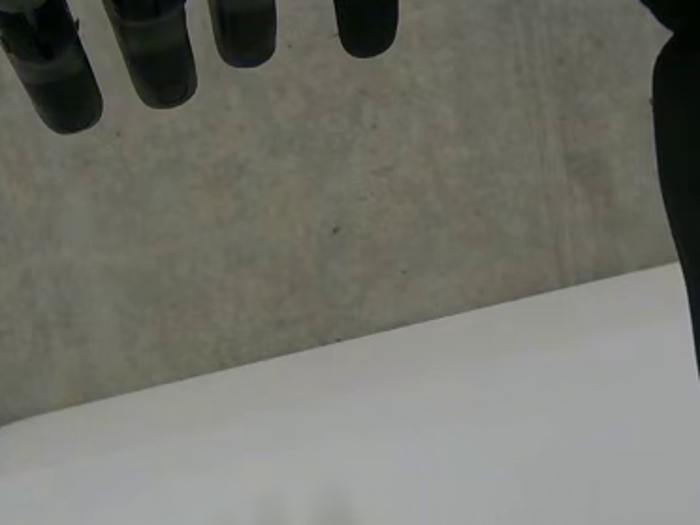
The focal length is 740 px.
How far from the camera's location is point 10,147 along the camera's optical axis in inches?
25.30

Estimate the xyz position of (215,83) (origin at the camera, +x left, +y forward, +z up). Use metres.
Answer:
(0.112, 0.648, 0.149)

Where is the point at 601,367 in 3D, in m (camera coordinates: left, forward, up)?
(-0.163, 0.465, -0.068)

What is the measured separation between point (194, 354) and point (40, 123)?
0.232 meters

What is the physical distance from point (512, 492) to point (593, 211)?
422 millimetres

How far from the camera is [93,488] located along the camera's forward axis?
45.7cm

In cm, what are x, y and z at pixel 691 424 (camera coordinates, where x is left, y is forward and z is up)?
(-17.1, 35.4, -8.1)

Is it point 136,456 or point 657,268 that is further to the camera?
point 657,268

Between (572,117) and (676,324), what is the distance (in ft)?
0.787

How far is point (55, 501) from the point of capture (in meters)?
0.450

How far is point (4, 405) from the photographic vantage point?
66.6 cm

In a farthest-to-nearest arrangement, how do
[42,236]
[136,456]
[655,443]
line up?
1. [42,236]
2. [136,456]
3. [655,443]

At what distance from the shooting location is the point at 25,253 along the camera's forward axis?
65.4cm

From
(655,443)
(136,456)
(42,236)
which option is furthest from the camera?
(42,236)

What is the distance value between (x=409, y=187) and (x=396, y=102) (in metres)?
0.074

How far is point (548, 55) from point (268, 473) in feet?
1.482

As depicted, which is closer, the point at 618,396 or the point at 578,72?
the point at 618,396

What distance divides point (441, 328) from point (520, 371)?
0.539 ft

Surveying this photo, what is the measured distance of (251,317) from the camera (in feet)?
2.216

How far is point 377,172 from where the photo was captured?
66.7 cm

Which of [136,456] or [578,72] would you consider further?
[578,72]

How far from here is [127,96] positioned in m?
0.643

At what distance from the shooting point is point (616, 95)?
0.675 metres
